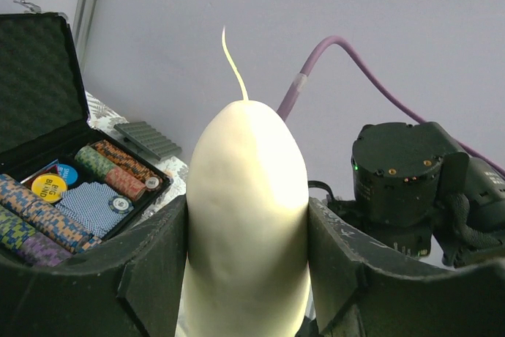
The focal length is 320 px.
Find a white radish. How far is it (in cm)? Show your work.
Location: (247, 280)
Edges: (186, 183), (307, 183)
Span in pixels = 307 - 186 = 121 px
Actual span ≈ 4.9 cm
Distance = focal length * actual span / span in pixels = 320 * 4.9 / 121 = 13.0 cm
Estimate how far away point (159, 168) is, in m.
0.707
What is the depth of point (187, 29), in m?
0.663
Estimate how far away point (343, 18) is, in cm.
56.8
